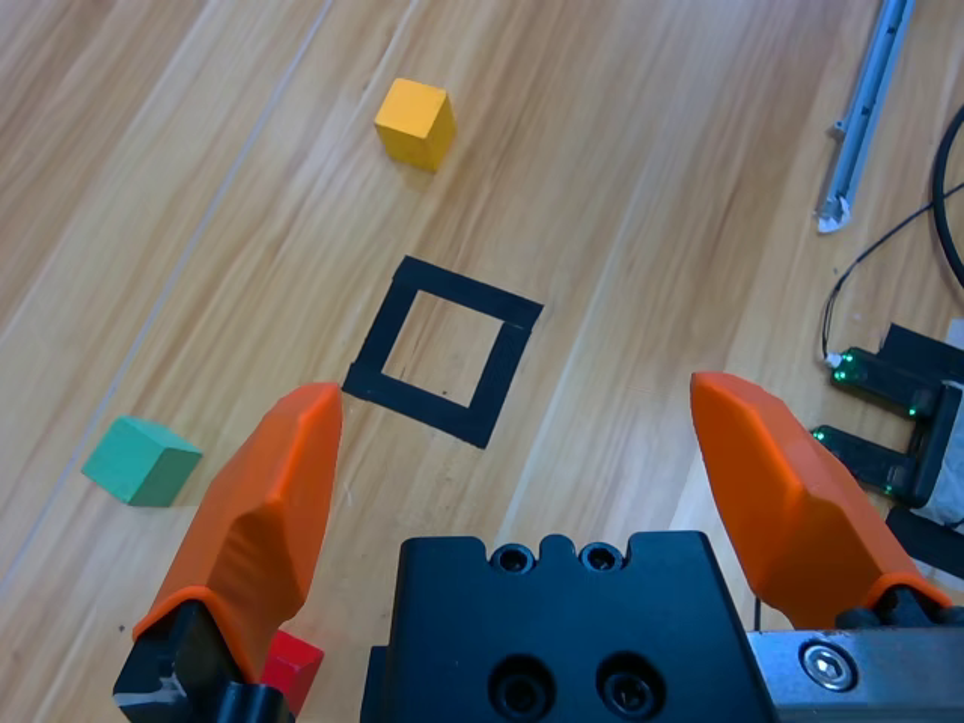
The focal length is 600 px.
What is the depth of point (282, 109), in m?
0.453
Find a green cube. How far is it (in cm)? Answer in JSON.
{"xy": [142, 463], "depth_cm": 34.9}
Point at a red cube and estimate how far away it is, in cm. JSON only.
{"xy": [292, 663], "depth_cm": 32.0}
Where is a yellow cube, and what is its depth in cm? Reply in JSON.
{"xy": [416, 119], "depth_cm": 38.8}
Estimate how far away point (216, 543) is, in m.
0.086
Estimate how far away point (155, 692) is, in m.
0.068
